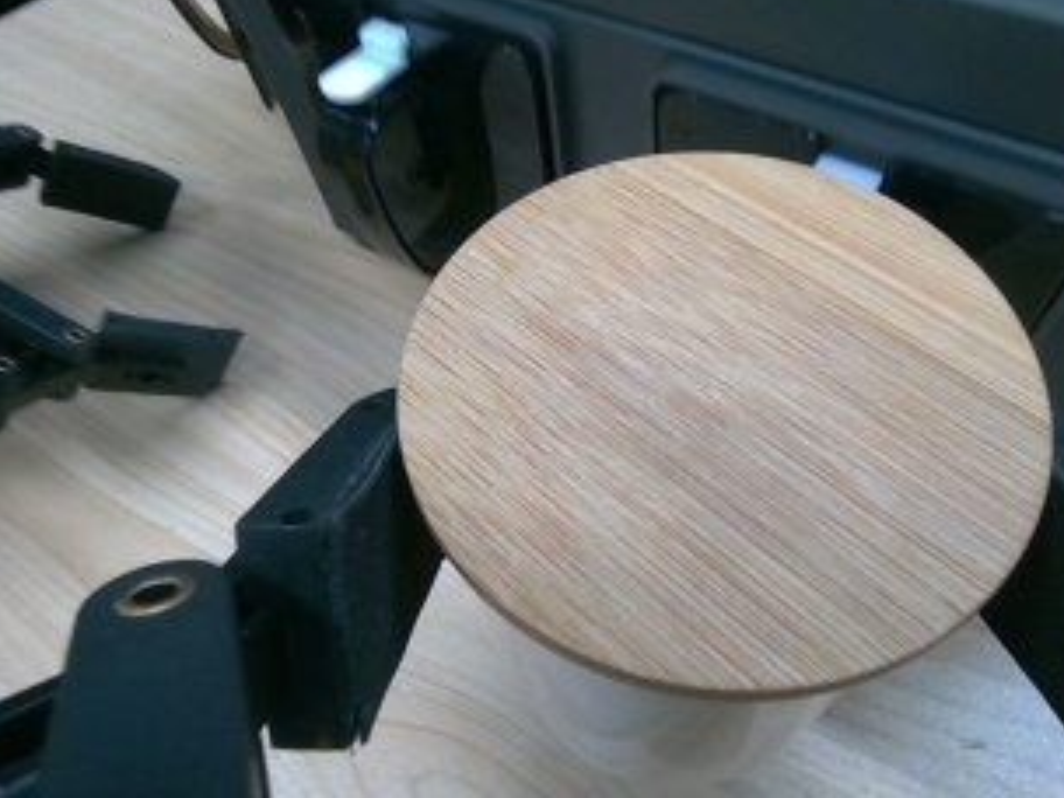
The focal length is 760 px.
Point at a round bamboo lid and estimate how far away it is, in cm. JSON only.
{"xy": [726, 404], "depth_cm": 7.5}
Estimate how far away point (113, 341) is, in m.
0.21
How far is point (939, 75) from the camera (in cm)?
12.0
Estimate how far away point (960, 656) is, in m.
0.19
